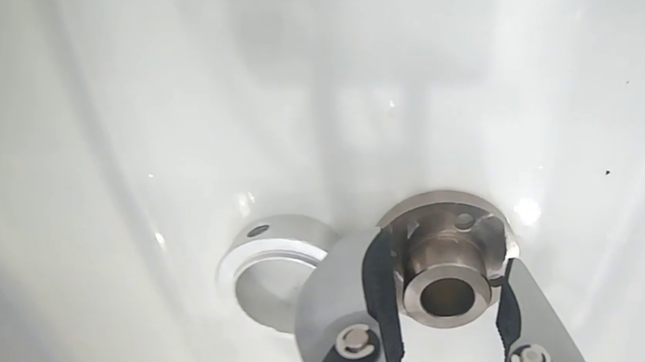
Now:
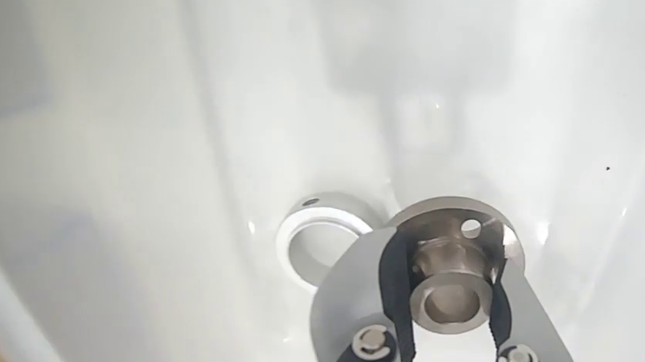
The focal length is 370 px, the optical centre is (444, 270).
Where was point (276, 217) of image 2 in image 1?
[211, 251]
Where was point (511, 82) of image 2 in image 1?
[486, 68]
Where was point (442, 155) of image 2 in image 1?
[403, 164]
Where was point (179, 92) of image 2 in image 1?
[53, 104]
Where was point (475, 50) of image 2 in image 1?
[436, 26]
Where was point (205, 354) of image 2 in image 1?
out of view
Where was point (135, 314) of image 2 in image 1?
out of view
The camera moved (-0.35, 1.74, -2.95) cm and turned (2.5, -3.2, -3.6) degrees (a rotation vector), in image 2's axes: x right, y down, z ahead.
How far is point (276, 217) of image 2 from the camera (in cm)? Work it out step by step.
Match in image 1: (211, 251)
Lens distortion: too large to triangulate
Estimated depth ≈ 16.8 cm
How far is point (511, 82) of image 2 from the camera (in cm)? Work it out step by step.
Match in image 1: (486, 68)
Lens distortion: small
Corrected for the turn = (486, 68) rotated by (-2.5, 3.2, 3.6) degrees = (518, 90)
Disparity in y = 90 - 82 = 8 px, too small to triangulate
Estimated depth ≈ 13.5 cm
